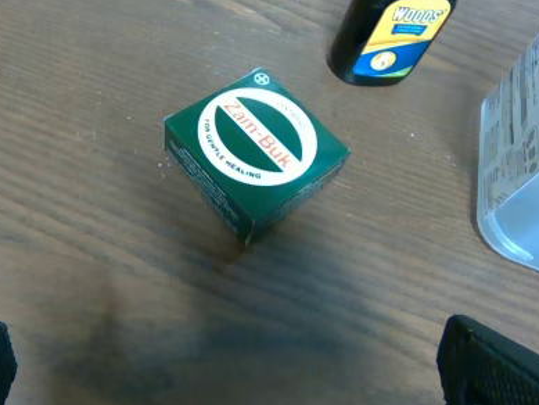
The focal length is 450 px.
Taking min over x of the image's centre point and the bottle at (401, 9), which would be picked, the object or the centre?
the centre
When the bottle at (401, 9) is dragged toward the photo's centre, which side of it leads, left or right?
left
